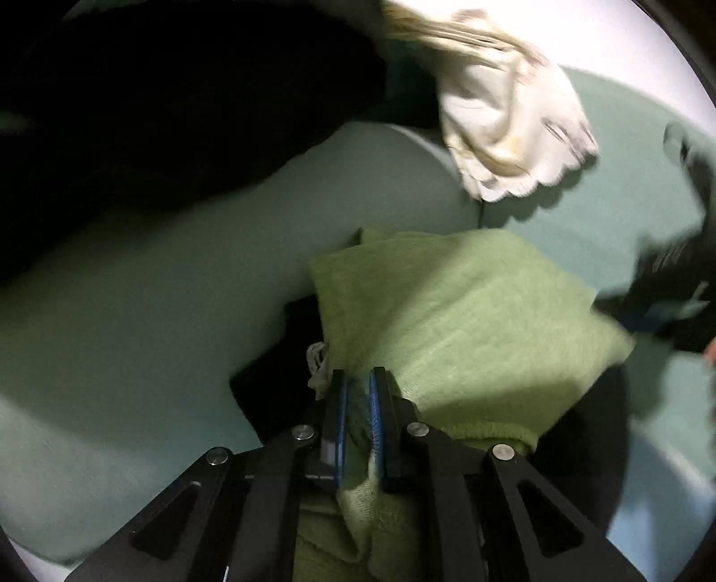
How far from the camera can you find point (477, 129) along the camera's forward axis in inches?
8.14

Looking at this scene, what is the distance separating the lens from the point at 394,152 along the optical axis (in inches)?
8.03

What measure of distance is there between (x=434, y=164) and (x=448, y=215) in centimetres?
5.3

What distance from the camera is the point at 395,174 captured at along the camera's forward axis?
0.678 ft

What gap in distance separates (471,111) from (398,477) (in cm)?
28.6

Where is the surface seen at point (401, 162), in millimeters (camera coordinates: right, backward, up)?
(38, -209, 118)

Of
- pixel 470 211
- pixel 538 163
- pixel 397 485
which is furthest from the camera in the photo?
pixel 470 211

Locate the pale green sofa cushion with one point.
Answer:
(147, 304)

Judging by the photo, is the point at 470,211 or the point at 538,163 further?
the point at 470,211

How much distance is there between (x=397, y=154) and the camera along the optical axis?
0.21m

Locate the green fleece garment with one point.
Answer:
(460, 322)

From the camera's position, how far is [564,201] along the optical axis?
8.21 inches

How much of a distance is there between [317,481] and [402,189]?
0.698ft

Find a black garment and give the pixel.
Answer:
(277, 381)

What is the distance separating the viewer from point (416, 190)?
22.2 centimetres

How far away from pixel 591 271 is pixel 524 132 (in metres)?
0.15

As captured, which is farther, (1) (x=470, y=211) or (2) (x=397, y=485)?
(1) (x=470, y=211)

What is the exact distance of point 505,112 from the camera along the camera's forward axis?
185 millimetres

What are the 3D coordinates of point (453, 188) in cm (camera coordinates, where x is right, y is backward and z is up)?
(9.8, -24.7, 11.4)

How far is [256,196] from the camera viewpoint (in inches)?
5.50
